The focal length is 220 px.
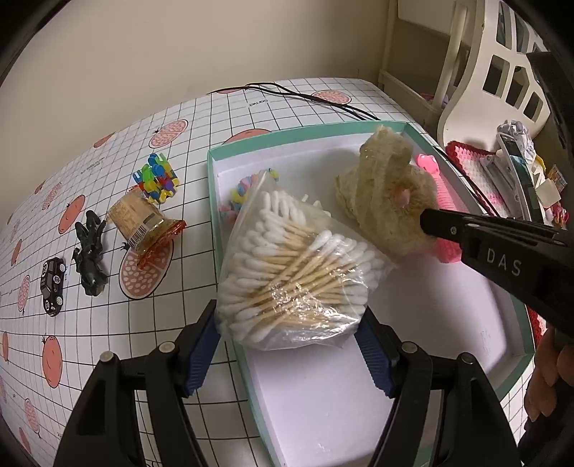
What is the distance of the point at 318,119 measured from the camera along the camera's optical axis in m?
0.253

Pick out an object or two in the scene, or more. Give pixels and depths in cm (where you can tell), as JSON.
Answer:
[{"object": "toy car", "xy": [53, 287]}, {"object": "teal-edged white tray", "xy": [287, 138], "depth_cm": 19.9}, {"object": "snack packet", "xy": [144, 223], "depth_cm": 15.6}]

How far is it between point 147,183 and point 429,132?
17.27 inches

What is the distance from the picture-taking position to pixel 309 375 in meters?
0.124

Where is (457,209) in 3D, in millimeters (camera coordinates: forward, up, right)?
(171, 38, 174)

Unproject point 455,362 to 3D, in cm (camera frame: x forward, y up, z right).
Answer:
(6.2, -4.8, 7.1)

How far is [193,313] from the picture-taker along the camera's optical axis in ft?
0.484

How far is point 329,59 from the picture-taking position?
34.5cm

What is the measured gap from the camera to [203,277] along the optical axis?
0.527 feet

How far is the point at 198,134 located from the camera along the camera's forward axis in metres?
0.251

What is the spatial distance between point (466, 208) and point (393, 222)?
0.365 feet

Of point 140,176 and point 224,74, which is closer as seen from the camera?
point 140,176

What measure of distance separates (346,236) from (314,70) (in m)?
0.463

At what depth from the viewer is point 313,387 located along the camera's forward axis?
12.1 cm

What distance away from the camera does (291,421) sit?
110mm

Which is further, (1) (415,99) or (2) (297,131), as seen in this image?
(1) (415,99)

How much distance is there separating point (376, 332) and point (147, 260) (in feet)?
0.565
